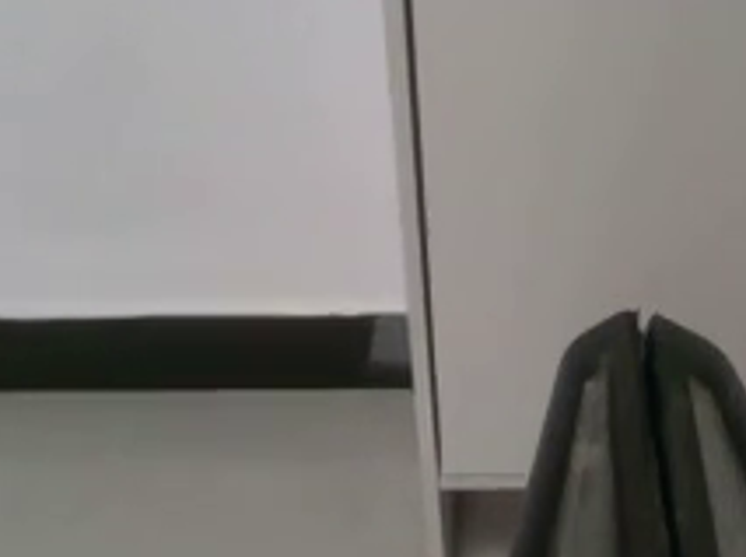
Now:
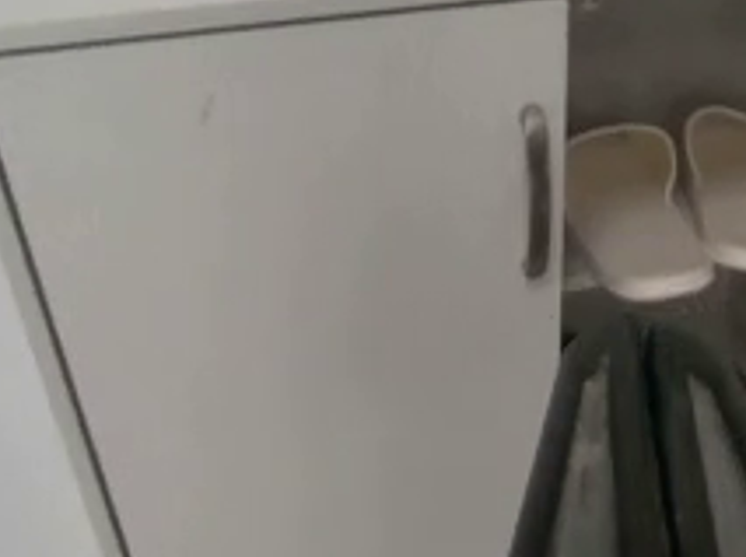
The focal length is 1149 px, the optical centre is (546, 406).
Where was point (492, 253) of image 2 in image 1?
out of view
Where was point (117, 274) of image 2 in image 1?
out of view
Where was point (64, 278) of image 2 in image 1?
out of view
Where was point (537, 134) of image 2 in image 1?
out of view
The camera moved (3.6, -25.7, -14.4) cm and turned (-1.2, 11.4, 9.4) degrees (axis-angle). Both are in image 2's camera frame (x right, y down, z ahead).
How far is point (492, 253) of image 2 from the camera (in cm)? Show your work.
Match in image 1: out of view, so can't triangulate
Depth by eye ≈ 51.5 cm
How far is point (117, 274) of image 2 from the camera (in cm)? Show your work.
Match in image 1: out of view, so can't triangulate
Depth by eye ≈ 45.9 cm
